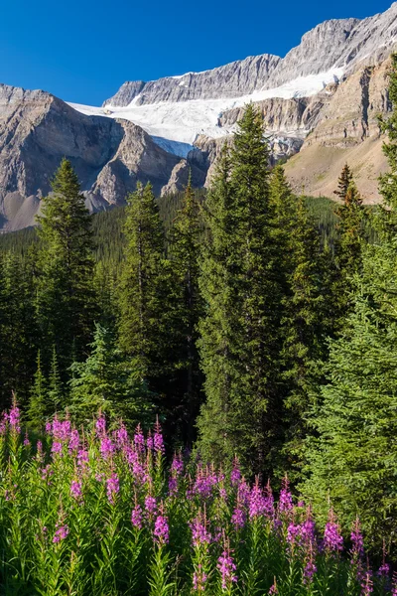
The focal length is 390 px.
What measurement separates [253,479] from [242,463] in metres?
1.83

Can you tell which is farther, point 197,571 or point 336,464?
point 336,464

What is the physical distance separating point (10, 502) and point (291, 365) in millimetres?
14748

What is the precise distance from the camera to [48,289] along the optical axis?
23188 mm

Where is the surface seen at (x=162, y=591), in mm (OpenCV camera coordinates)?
(-333, 2695, 3580)

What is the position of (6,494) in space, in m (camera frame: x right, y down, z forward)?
(-2.27, 2.32, 4.61)

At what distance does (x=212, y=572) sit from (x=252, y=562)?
0.43m

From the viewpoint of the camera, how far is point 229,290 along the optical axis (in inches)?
666

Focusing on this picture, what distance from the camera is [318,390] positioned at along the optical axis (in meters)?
16.6

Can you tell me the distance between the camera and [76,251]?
25094mm

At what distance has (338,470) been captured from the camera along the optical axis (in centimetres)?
1030

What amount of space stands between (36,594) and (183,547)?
1.70 meters

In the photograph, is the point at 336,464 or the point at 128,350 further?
the point at 128,350

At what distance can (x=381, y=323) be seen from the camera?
12.0m

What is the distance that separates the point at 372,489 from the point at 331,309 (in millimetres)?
10649

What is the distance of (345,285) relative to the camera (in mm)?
20406

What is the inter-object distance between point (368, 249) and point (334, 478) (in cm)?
693

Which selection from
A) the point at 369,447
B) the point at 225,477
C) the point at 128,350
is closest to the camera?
the point at 225,477

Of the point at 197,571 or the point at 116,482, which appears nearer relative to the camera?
the point at 197,571

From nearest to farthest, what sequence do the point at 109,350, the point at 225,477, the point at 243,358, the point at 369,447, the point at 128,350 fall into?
the point at 225,477
the point at 369,447
the point at 109,350
the point at 243,358
the point at 128,350

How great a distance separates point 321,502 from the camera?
1023 cm

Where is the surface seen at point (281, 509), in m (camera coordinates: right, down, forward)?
(1.24, 3.17, 5.85)

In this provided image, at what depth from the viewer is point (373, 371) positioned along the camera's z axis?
1002cm
